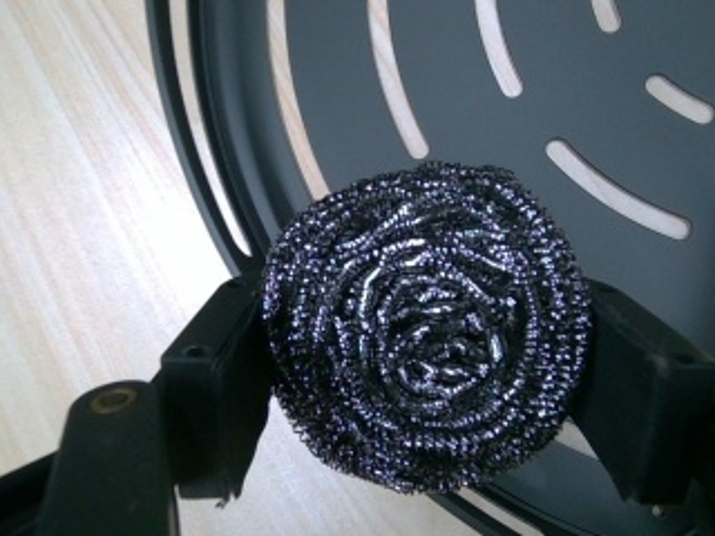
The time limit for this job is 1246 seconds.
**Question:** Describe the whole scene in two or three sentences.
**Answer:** A shiny, coiled metal scourer is held between two black gripper fingers. Behind it is a dark, rounded plastic piece with curved slots cut through it. Both are above a pale surface with a wood-grain look.

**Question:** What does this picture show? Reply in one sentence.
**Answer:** A black gripper holds a metal scourer over a dark slotted object on a light wood-grain surface.

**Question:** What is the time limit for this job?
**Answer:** The time limit is 1246 seconds.

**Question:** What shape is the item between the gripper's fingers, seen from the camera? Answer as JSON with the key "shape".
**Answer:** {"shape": "round"}

**Question:** Tell me how far into the scene the point @ 566,92 sits, measured from the camera. In centimeters, please. Round it.
**Answer:** 17 centimeters

**Question:** From the camera, how far is the round steel-wool scourer @ 425,329? In centimeters, please. Round it.
**Answer:** 7 centimeters

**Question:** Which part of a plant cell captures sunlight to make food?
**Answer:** The chloroplast

